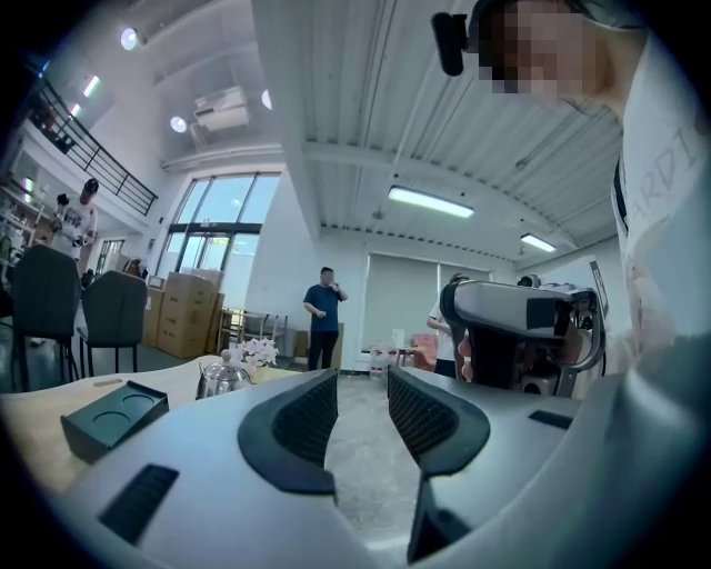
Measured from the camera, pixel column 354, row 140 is 157 cm away.
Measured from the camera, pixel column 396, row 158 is 158 cm away.
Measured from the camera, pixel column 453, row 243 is 371 cm away.
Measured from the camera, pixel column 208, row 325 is 204 cm away.
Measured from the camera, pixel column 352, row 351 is 327 cm away.
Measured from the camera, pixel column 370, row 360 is 329 cm away.
